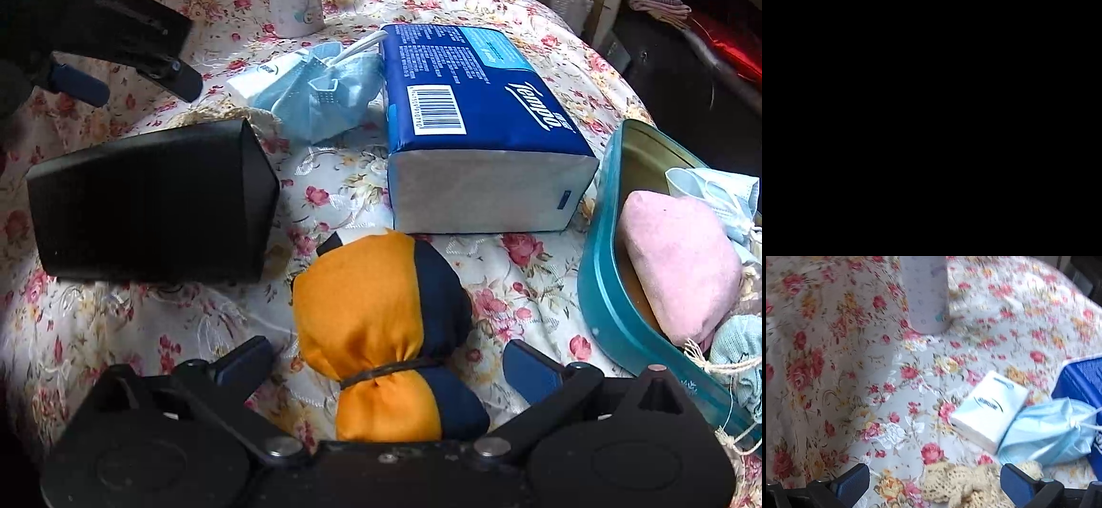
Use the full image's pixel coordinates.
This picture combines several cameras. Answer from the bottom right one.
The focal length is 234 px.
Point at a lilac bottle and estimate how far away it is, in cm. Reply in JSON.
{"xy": [923, 272], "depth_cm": 25.3}
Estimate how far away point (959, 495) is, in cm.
17.6
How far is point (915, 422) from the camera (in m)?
0.24
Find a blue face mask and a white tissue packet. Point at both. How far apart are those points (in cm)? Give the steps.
Blue face mask: at (1046, 431), depth ≈ 17.7 cm
White tissue packet: at (988, 408), depth ≈ 21.6 cm
Gap across the image ≈ 4.6 cm
Depth gap = 21.6 - 17.7 = 3.9 cm
Distance = √(gap across the image² + depth gap²) = √(4.6² + 3.9²) = 6.0 cm
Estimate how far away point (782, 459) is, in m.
0.15
